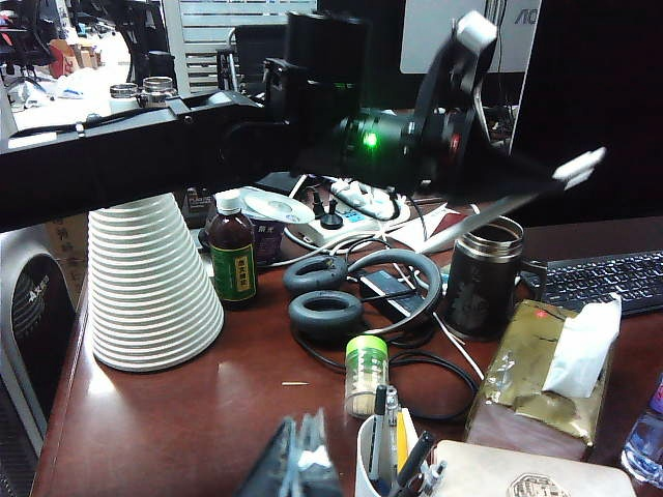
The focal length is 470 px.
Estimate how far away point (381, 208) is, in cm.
89.3
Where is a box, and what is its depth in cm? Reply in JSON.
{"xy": [514, 416], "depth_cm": 43.5}
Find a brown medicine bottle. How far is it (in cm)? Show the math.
Pixel: (231, 230)
Edges: (210, 250), (252, 247)
Apparent size = √((252 − 210)² + (250 − 247)²) = 42 px
Real size ≈ 5.6 cm
Distance = focal length × real size ÷ apparent size = 470 × 5.6 ÷ 42 = 62.7 cm
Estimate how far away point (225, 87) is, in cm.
257.2
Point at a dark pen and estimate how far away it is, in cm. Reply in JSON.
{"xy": [418, 456], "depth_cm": 35.3}
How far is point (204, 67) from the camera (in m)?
2.631
